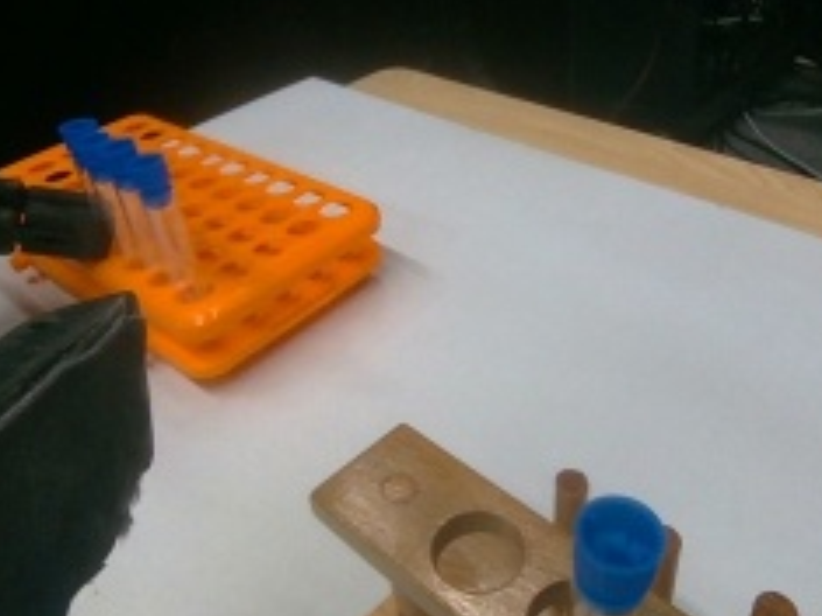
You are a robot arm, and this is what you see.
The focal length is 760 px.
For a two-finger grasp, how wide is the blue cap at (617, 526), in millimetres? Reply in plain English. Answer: The span of the blue cap at (617, 526) from edge to edge is 15 mm.
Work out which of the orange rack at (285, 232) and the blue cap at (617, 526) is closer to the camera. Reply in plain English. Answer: In the depth comparison of the orange rack at (285, 232) and the blue cap at (617, 526), the closer one is the blue cap.
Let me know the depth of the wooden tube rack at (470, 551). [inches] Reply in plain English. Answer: The distance between the lens and the wooden tube rack at (470, 551) is 7.5 in.
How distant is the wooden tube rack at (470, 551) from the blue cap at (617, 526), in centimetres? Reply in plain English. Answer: Measured point to point, the blue cap at (617, 526) and the wooden tube rack at (470, 551) are 5.8 cm apart.
